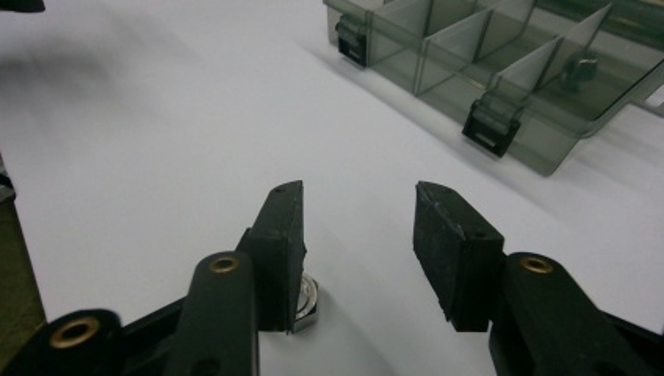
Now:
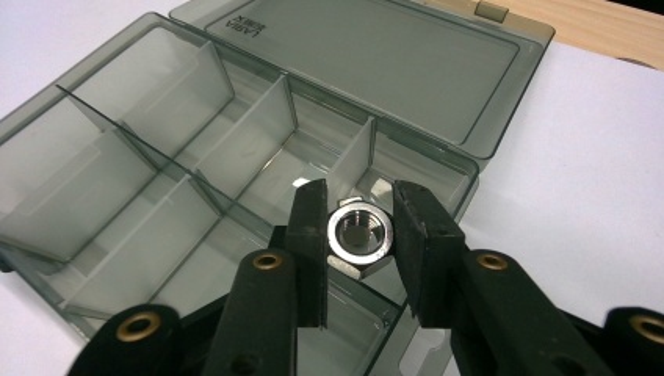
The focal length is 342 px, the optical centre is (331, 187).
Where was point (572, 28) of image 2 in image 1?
out of view
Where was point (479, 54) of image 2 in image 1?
out of view
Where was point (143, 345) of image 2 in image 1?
on the gripper
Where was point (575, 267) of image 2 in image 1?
out of view
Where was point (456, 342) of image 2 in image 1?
on the gripper
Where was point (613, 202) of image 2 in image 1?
out of view
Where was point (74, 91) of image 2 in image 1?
out of view
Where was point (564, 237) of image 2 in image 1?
out of view
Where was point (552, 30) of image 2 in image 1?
out of view
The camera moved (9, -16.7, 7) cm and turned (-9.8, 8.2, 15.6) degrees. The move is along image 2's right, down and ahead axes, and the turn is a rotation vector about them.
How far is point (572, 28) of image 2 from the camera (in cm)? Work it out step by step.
In image 1: out of view, so can't triangulate
Depth ≈ 25.6 cm
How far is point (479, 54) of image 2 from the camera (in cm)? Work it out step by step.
In image 1: out of view, so can't triangulate
Depth ≈ 21.2 cm
